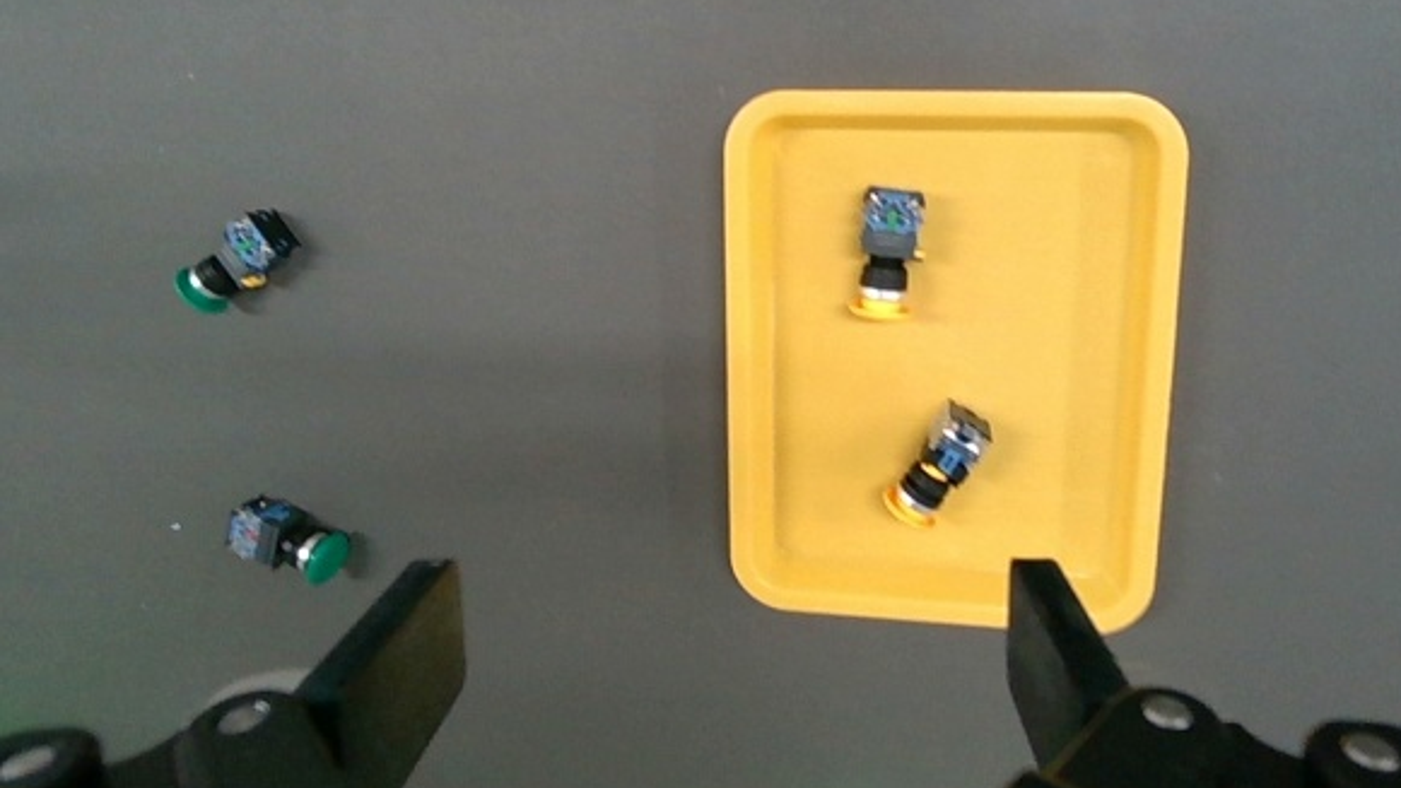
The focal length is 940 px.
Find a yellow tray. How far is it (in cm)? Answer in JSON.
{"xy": [1052, 234], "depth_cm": 56.9}
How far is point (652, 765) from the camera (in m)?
0.680
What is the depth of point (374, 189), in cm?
63.4
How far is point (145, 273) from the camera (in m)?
0.673
